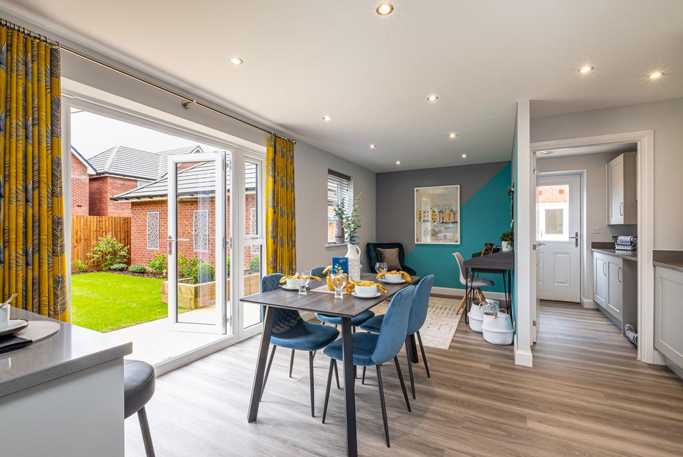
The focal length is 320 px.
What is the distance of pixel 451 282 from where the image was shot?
620 centimetres

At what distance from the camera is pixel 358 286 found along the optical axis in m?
2.25

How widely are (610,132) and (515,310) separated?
2.00 meters

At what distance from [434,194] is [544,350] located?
359 cm

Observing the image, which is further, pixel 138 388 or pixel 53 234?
pixel 53 234

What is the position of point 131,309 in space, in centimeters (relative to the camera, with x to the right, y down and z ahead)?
(-334, 129, 514)

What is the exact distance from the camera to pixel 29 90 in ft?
5.94

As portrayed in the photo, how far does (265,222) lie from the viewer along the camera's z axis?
12.4 ft

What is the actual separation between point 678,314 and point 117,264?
8.34 metres

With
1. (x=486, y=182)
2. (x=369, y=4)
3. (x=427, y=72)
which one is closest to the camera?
(x=369, y=4)

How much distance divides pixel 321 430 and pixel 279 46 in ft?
8.17

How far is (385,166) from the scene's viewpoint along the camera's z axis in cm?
625

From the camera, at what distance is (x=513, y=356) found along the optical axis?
319 cm

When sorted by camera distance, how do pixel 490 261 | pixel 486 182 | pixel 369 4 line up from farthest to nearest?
1. pixel 486 182
2. pixel 490 261
3. pixel 369 4

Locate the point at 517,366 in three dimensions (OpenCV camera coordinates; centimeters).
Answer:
(161, 126, 296)

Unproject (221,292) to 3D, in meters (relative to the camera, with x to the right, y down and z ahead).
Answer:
(-1.30, 0.69, 3.51)

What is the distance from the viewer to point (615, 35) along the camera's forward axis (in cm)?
203

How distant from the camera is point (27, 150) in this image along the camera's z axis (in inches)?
71.3

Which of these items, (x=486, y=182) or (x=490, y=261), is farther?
(x=486, y=182)

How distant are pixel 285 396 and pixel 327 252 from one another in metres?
2.67

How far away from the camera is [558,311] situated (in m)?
4.83

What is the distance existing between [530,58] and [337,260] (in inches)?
79.6

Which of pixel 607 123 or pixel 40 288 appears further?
pixel 607 123
